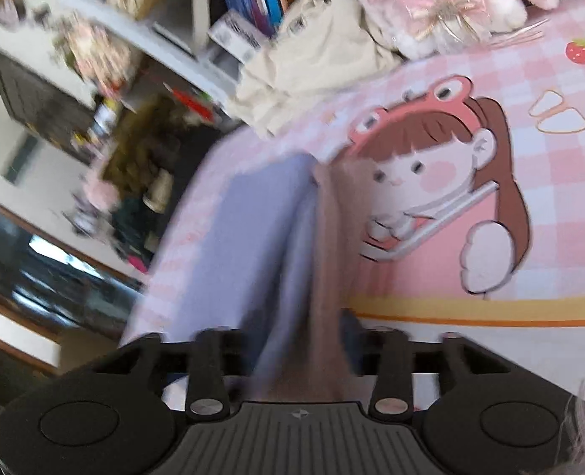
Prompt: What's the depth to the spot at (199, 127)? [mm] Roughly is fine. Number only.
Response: 735

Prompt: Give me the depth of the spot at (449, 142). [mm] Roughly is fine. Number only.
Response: 212

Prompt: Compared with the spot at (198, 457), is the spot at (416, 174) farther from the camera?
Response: yes

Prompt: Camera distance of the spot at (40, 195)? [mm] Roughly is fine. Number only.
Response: 2046

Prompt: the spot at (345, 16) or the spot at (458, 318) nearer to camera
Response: spot at (458, 318)

